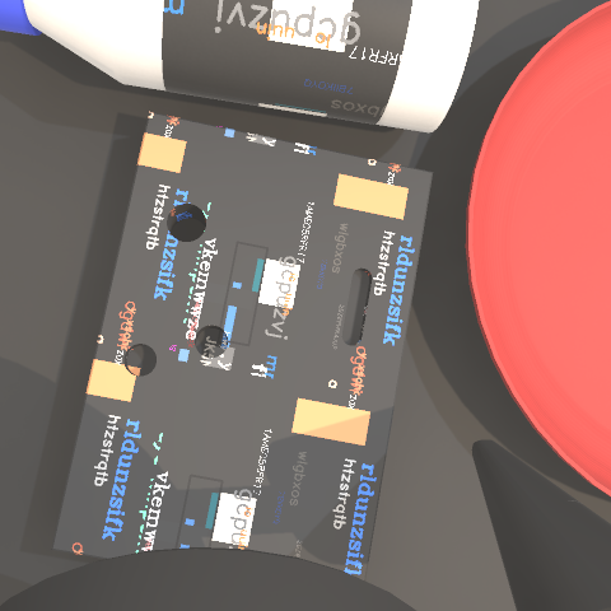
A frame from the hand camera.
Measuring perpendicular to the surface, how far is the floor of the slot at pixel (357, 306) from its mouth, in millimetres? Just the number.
3

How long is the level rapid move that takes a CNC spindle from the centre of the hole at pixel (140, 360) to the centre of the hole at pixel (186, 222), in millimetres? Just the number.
37

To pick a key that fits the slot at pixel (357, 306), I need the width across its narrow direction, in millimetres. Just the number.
5

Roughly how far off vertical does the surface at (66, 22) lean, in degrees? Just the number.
25

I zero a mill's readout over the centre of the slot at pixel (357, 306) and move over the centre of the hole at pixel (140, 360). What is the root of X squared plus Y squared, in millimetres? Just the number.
56

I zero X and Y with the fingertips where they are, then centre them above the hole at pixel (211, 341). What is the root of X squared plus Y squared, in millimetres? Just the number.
26

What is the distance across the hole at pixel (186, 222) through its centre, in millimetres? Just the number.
10

